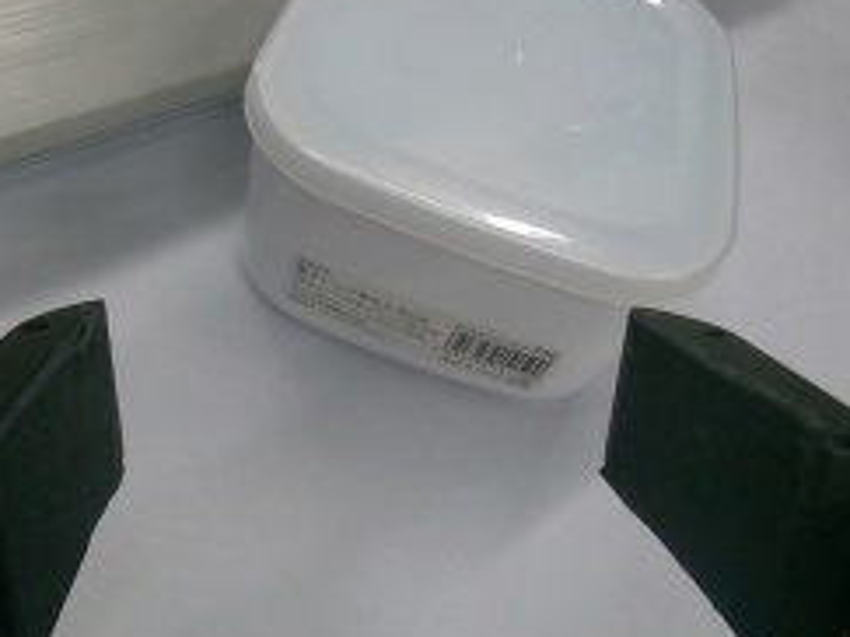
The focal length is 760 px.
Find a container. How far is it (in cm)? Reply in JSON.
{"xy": [491, 103], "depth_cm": 17.5}
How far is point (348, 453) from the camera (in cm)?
19.3
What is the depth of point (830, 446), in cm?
7.4
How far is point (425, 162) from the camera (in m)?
0.16
